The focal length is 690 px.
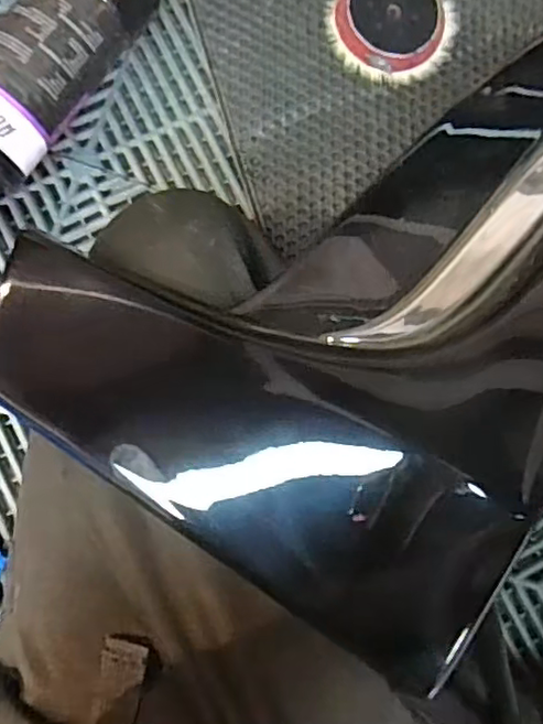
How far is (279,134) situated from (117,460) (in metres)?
0.313

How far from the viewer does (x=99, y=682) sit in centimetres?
36.6

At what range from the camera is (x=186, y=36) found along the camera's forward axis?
0.559 metres

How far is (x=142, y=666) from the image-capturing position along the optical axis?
1.195 ft

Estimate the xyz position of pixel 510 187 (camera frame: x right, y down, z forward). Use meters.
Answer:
(0.141, -0.103, 0.404)

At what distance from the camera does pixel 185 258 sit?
0.397 meters

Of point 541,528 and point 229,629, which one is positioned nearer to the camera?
point 229,629

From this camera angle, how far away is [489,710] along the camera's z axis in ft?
1.505

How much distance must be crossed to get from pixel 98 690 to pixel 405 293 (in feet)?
0.871

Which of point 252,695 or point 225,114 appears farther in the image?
point 225,114

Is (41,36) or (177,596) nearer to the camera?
(177,596)

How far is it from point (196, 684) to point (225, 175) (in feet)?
1.202

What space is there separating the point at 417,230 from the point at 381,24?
9.39 inches

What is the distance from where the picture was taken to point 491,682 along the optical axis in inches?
18.33

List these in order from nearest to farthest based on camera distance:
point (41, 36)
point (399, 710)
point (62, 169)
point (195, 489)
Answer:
point (195, 489) < point (399, 710) < point (41, 36) < point (62, 169)

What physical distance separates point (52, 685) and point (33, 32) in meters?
0.412

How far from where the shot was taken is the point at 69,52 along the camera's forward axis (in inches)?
18.79

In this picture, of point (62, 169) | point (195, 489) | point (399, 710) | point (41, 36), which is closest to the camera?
point (195, 489)

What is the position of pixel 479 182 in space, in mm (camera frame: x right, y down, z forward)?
(127, -110, 418)

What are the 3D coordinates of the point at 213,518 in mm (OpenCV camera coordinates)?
(-29, 77, 345)

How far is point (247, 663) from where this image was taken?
36.3cm

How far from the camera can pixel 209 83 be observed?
1.815ft

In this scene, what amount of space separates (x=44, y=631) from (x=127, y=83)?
1.342 feet
